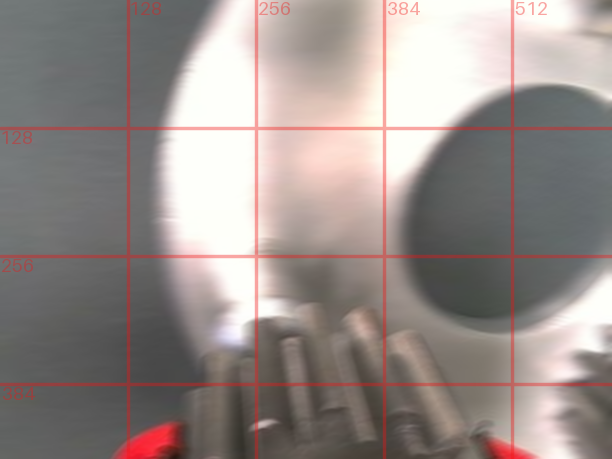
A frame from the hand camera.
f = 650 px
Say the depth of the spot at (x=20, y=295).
About 12.9 cm from the camera.

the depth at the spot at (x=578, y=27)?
Around 11.9 cm.

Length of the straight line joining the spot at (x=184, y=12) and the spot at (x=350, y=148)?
It comes to 3.8 cm.

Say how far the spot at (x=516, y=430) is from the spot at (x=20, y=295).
Around 10.9 cm, point to point.

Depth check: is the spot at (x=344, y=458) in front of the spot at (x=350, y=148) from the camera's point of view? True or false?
true

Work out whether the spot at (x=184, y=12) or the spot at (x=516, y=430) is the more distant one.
The farther one is the spot at (x=516, y=430).

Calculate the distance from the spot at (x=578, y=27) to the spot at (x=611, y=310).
Best guess: 6.2 cm.

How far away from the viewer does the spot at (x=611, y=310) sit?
Its depth is about 14.4 cm.

